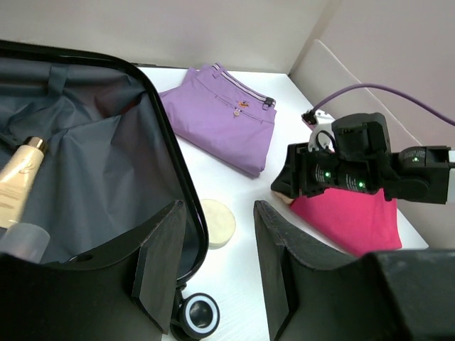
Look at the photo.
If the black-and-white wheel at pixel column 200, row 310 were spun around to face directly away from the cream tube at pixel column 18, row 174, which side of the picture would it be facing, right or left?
right
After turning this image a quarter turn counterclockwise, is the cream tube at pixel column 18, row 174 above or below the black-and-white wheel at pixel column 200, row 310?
below
